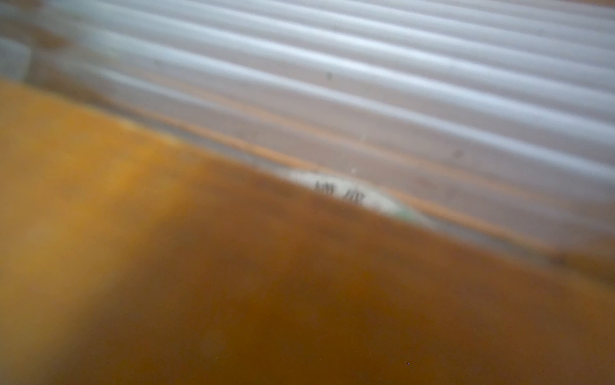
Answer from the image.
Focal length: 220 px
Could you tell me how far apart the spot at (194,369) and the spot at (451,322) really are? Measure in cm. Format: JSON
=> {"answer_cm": 10.0}
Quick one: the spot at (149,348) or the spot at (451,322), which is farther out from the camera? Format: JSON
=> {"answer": "spot at (149,348)"}
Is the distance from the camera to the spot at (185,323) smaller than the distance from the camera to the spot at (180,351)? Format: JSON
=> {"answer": false}
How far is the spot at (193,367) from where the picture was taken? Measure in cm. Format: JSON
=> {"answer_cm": 8.7}
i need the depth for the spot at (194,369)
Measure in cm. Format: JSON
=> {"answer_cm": 8.7}
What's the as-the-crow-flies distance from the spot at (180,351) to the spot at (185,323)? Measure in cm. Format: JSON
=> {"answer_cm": 4.8}
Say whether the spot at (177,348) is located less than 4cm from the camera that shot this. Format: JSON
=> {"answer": false}
